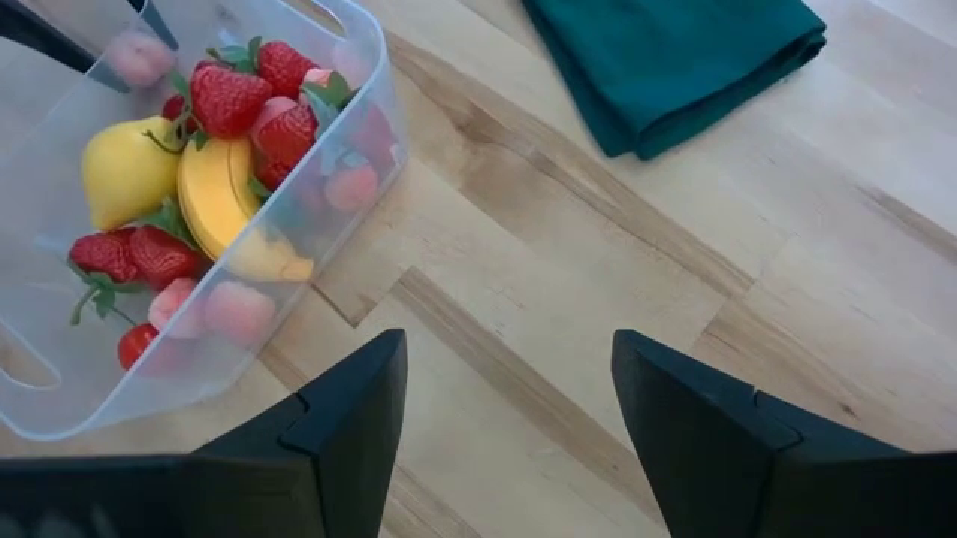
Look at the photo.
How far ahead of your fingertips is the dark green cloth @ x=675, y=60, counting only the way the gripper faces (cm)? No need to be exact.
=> 18 cm
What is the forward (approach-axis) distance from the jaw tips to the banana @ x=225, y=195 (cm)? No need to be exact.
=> 13 cm
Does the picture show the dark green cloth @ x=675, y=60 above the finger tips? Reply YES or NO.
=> YES
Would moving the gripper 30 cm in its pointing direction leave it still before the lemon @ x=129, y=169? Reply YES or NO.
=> NO
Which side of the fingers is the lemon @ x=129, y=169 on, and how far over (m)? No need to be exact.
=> 0.18 m to the left
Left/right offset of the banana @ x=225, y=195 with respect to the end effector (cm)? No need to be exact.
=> 13 cm to the left
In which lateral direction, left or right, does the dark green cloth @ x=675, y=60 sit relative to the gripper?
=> Right
